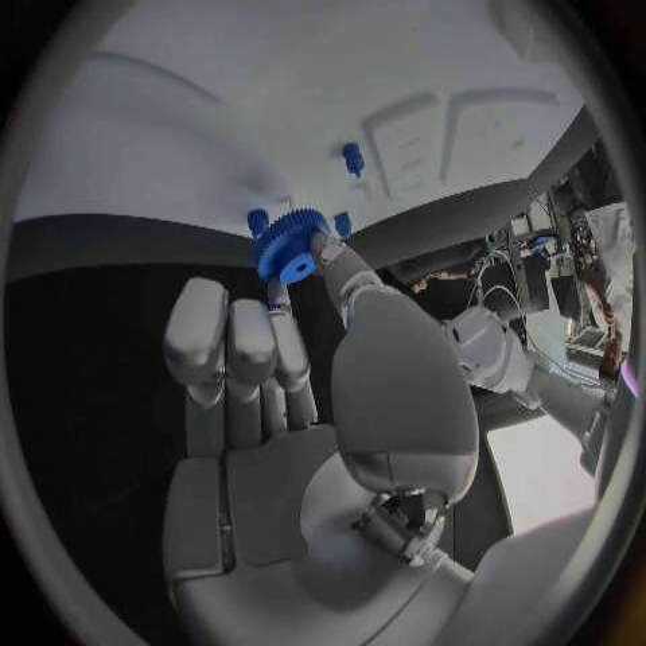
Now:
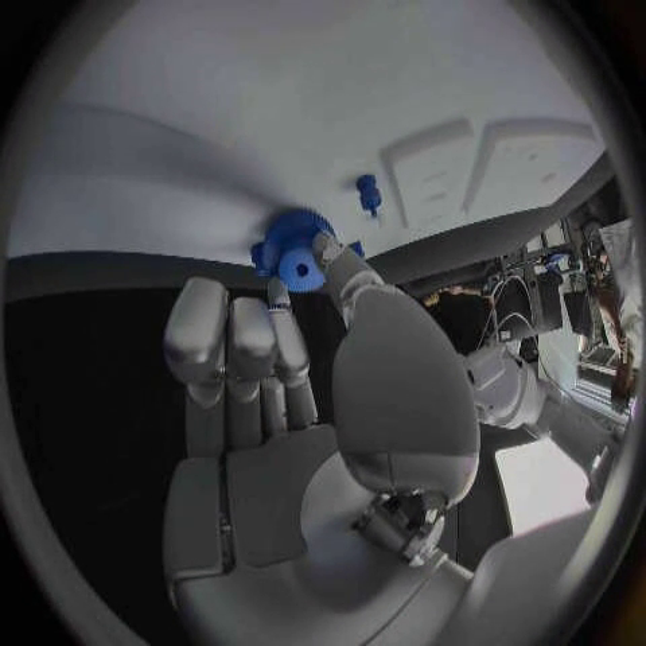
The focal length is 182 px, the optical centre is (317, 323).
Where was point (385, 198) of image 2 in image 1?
[368, 166]
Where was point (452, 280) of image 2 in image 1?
[439, 265]
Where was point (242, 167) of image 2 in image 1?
[246, 133]
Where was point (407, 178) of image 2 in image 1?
[385, 145]
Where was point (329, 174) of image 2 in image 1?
[318, 141]
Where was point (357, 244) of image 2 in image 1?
[344, 214]
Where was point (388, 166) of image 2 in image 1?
[368, 133]
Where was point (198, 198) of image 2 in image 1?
[204, 161]
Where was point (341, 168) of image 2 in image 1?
[328, 137]
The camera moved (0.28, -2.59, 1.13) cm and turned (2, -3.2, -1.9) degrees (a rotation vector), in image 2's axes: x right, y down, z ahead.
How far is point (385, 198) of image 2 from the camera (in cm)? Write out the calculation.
In image 1: (368, 166)
Lens distortion: too large to triangulate
Depth ≈ 12.3 cm
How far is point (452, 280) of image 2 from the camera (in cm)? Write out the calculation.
In image 1: (439, 265)
Lens distortion: too large to triangulate
Depth ≈ 112.5 cm
